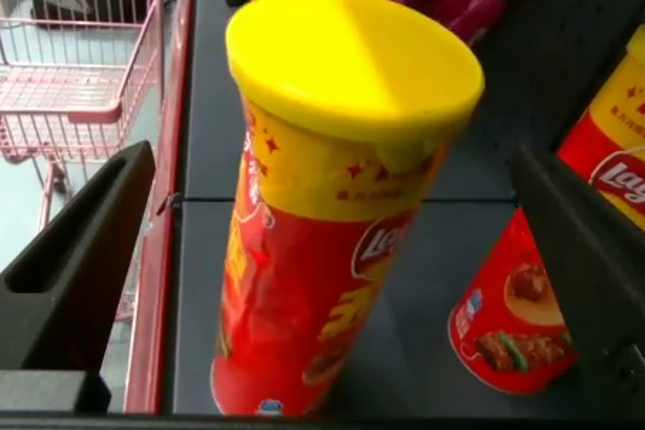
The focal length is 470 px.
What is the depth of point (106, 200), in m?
0.10
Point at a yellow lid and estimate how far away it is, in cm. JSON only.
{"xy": [346, 64], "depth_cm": 11.4}
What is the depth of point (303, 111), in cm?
10.4
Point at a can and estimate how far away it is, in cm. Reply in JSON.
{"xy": [359, 101], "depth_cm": 10.3}
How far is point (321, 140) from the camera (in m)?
0.11
